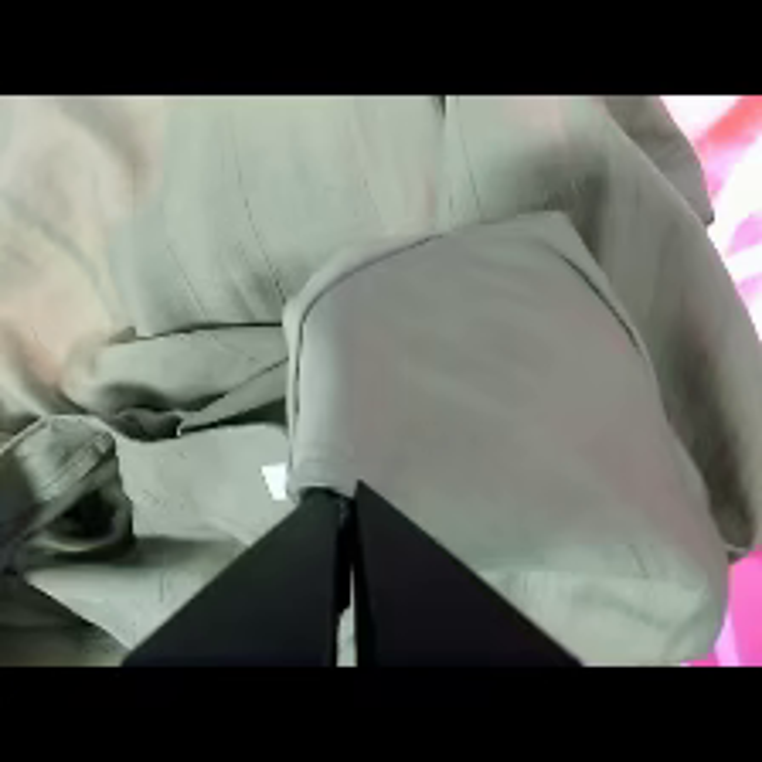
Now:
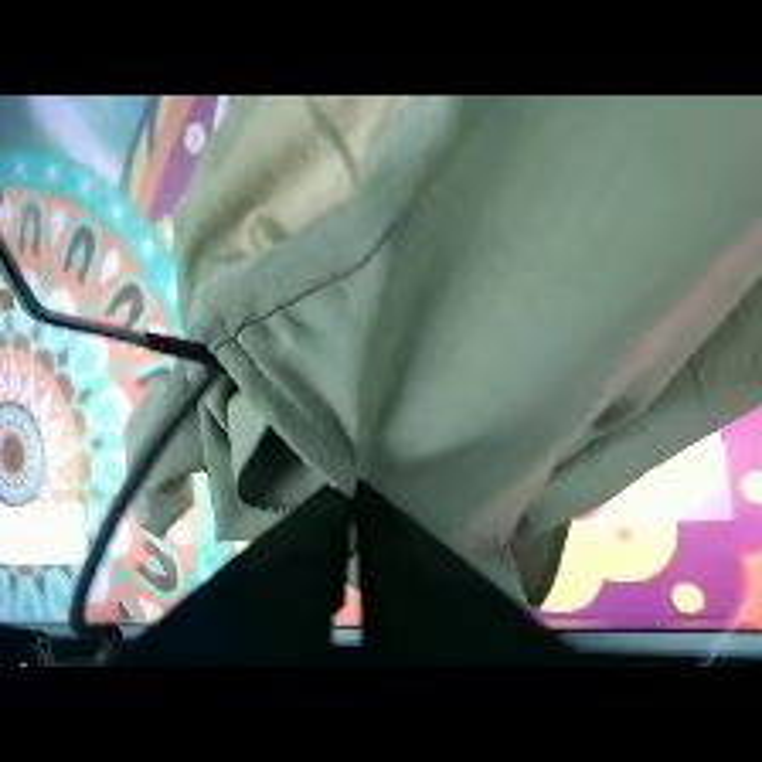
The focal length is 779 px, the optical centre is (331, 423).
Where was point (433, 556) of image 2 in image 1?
on the gripper
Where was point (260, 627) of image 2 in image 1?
on the gripper
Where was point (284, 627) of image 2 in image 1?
on the gripper
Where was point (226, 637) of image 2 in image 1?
on the gripper
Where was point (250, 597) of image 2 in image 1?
on the gripper
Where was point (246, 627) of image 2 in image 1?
on the gripper
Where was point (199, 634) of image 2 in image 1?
on the gripper
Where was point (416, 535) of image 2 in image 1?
on the gripper
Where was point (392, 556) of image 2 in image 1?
on the gripper
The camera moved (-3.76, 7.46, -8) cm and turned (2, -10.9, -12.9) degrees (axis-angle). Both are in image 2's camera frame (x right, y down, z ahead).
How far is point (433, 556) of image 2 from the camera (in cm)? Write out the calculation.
In image 1: it moves with the camera, so can't triangulate
Depth ≈ 12.5 cm
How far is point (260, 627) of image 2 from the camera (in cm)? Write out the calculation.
In image 1: it moves with the camera, so can't triangulate
Depth ≈ 10.2 cm
